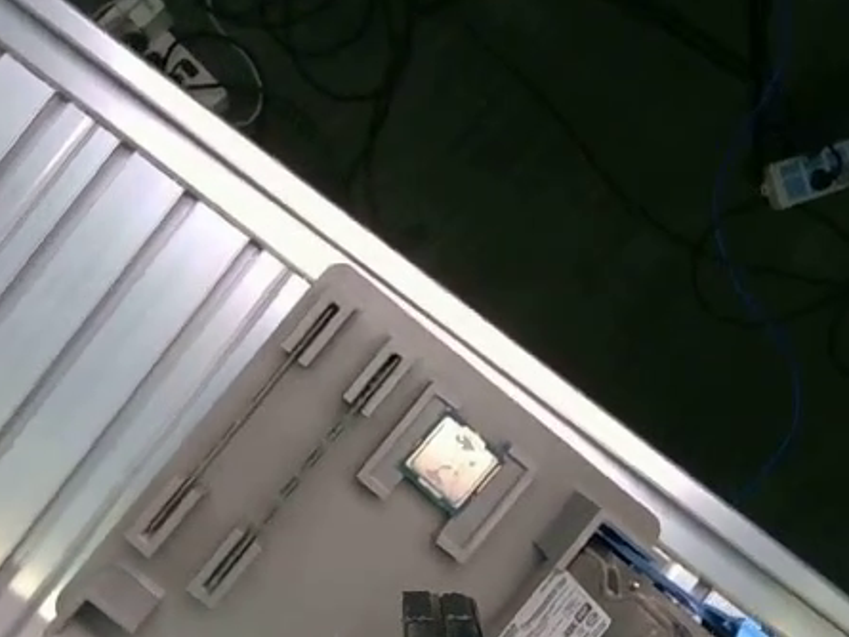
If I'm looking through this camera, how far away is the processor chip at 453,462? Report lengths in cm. ~35.2 centimetres
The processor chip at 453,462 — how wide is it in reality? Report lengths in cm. ~3.4 centimetres
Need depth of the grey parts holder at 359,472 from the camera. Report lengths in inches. ~13.9 inches
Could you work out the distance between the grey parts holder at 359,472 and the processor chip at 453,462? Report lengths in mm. ~44 millimetres
